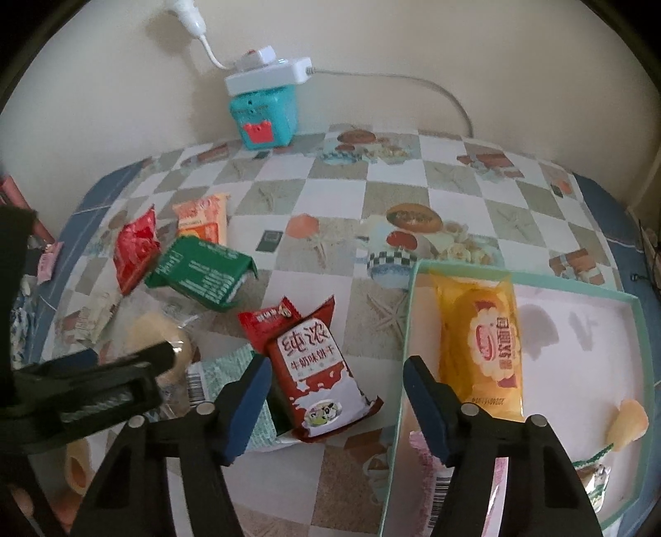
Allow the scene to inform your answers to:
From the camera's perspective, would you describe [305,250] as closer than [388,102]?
Yes

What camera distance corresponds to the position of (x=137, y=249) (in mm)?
193

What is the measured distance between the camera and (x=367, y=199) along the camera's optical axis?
24.0cm

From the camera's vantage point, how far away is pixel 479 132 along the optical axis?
0.298 m

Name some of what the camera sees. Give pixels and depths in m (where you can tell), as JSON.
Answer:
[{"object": "pale green packet", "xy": [231, 368], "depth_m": 0.139}, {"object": "dark red milk-biscuit packet", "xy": [318, 372], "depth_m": 0.139}, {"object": "mint-green box", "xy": [407, 331]}, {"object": "white power strip", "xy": [269, 70]}, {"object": "teal toy box", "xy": [265, 120], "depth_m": 0.270}, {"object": "yellow biscuit packet", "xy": [483, 331], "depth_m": 0.121}]

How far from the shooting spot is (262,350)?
0.492 ft

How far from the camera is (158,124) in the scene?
32.9 centimetres

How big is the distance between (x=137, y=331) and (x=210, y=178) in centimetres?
24.0

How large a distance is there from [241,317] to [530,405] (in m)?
0.218

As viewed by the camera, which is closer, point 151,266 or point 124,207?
point 151,266

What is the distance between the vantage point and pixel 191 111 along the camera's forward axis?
12.33 inches

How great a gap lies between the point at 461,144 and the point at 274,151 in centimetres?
26.8

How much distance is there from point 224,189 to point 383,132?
0.235 metres

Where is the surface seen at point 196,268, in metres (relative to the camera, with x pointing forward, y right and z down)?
(0.154, -0.094, -0.016)

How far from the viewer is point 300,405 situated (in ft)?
0.424

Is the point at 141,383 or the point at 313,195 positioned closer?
the point at 141,383

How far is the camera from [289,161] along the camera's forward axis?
0.290 m

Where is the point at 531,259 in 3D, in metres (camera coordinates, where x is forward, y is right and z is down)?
(0.190, 0.189, -0.031)
